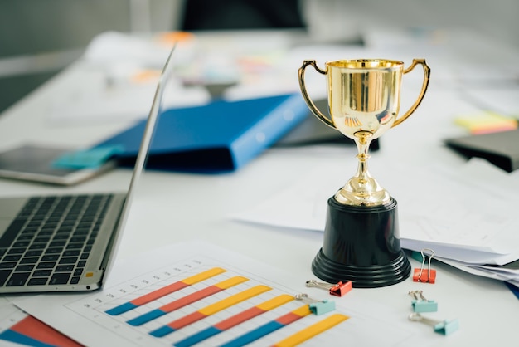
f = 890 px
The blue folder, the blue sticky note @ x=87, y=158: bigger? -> the blue folder
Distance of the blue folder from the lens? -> approximately 41.8 inches
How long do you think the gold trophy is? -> approximately 7.5 inches
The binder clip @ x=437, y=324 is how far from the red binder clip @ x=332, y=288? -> approximately 3.6 inches
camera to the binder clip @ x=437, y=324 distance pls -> approximately 27.0 inches
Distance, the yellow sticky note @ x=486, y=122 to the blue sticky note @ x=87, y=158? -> approximately 20.4 inches
